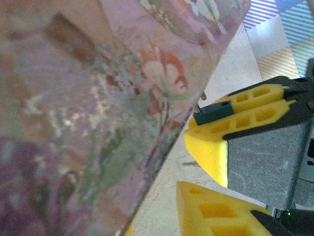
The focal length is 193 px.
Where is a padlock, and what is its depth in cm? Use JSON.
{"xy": [213, 112], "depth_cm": 11.7}
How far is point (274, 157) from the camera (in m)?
0.089
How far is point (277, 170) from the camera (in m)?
0.092
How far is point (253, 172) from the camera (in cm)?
9.8
